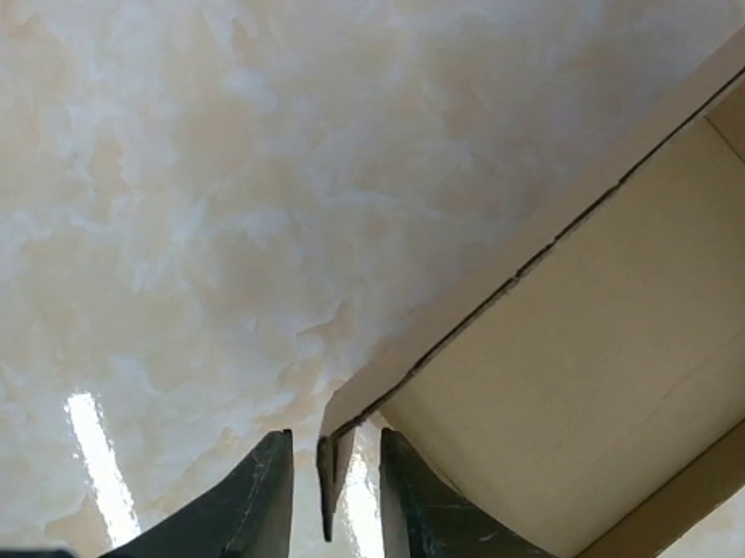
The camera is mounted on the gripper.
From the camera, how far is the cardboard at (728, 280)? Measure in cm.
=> About 28.3 cm
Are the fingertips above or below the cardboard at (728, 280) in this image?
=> Below
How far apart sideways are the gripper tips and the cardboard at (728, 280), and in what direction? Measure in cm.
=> 17.9 cm right
